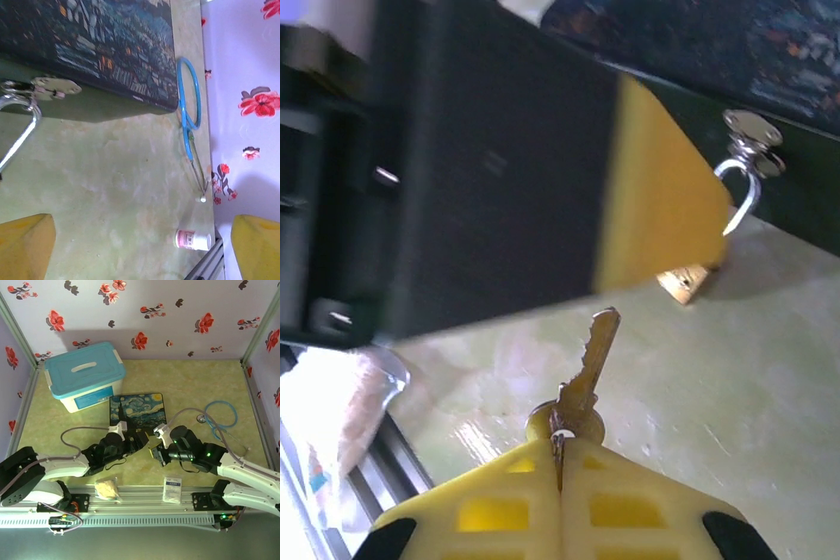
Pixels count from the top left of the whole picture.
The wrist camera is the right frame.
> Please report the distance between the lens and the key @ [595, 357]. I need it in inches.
Approx. 4.0 inches.
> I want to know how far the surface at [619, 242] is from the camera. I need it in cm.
Approx. 7.3 centimeters.
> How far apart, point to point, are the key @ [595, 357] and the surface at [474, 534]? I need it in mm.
Approx. 48 millimeters.
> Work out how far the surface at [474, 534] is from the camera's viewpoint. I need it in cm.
Approx. 5.9 centimeters.
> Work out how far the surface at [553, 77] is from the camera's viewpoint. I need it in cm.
Approx. 7.0 centimeters.
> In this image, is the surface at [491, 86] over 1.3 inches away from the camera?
Yes.
